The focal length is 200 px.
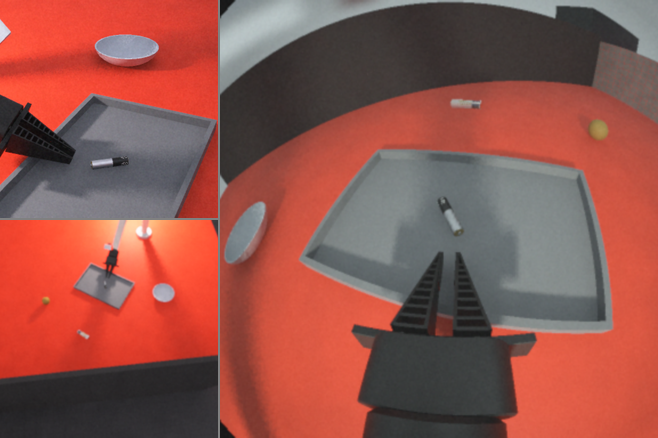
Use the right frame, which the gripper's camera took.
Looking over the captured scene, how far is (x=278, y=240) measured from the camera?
21.3 centimetres

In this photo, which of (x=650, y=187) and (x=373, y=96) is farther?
(x=373, y=96)

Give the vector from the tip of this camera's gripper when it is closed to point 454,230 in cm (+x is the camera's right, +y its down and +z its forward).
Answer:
(0.5, -2.1, 1.4)

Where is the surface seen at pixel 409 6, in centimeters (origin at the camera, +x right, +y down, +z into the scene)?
(-11.0, -57.9, 31.1)

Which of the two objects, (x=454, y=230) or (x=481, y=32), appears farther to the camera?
(x=481, y=32)

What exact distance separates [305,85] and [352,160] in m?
0.392

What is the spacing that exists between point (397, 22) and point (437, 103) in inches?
11.68

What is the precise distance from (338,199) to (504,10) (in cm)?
72.4

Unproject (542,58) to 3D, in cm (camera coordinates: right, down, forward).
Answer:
(36.8, -62.1, 50.1)

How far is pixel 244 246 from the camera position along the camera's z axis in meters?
0.212

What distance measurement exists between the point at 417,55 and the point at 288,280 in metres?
0.613

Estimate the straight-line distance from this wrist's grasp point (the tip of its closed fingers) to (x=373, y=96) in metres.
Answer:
0.569

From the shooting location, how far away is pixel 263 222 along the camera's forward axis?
20.8 cm

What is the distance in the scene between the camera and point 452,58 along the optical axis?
471 millimetres

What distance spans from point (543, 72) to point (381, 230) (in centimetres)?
82.8

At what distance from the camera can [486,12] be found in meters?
0.356

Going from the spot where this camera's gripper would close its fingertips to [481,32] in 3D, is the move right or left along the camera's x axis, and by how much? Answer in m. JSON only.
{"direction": "right", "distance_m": 0.099}

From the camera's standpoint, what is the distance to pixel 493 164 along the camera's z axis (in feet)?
0.759

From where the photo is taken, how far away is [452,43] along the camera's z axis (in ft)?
1.414

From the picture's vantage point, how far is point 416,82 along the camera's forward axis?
50.7 centimetres

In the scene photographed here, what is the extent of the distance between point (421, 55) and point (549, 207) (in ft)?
1.860

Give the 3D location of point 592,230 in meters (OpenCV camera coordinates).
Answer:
(0.145, 0.011, 0.147)

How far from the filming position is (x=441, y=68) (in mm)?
488

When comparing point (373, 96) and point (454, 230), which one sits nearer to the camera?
point (454, 230)
